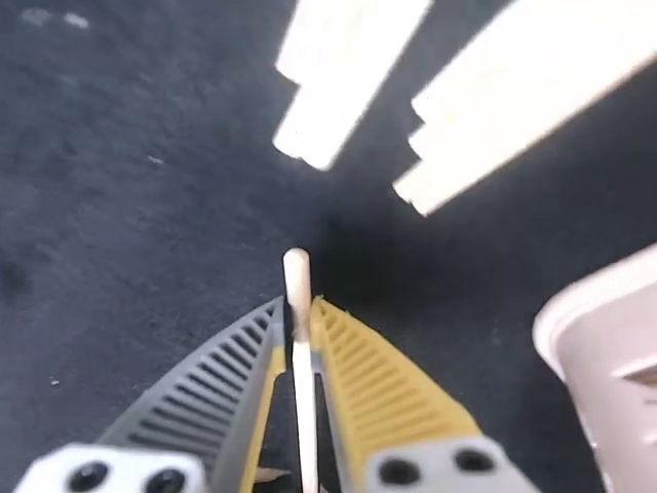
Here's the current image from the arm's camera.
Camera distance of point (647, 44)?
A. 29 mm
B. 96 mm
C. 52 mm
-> B.
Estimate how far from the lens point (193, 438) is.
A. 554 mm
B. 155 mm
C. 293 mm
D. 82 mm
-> D.
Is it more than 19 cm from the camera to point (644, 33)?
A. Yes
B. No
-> B.
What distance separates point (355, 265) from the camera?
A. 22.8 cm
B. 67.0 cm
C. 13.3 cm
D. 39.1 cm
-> C.
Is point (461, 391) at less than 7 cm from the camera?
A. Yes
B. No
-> B.
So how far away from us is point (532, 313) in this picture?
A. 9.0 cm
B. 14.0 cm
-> B.
